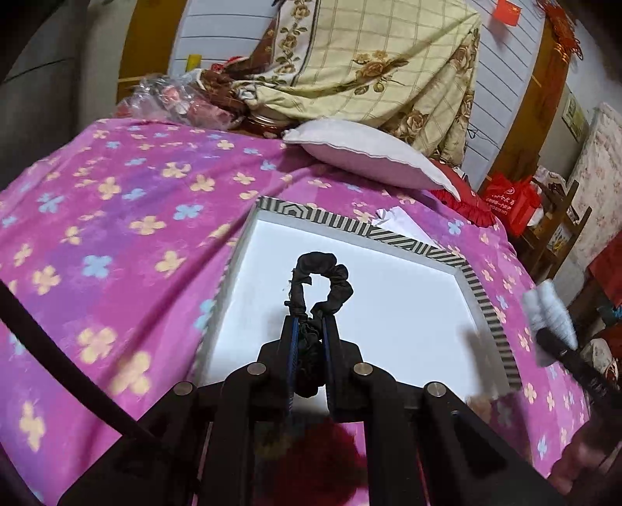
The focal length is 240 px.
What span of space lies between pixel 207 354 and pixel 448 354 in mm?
244

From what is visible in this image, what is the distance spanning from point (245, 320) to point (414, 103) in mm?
976

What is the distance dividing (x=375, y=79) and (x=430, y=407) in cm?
99.1

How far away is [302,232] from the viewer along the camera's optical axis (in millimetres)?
302

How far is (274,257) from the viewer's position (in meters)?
0.257

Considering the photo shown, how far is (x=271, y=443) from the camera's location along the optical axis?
120 millimetres

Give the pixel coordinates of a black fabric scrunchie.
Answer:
(327, 278)

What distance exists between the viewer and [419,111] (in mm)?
737

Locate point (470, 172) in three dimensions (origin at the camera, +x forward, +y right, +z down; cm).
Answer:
(105.5, 89.5, -49.8)

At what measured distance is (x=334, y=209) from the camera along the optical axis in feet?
1.255

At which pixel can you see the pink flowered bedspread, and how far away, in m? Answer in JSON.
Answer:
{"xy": [117, 218], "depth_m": 0.222}

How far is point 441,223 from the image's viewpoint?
0.490 meters

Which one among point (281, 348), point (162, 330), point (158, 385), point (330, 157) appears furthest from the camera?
point (330, 157)

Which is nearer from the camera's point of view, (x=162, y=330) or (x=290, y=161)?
(x=162, y=330)

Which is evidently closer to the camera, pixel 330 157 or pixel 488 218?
pixel 330 157

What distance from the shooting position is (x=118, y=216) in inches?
8.88

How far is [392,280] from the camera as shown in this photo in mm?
288

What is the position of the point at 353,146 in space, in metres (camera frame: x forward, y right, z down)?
(0.410, 0.080, -0.217)

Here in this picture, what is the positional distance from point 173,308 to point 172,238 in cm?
9.7
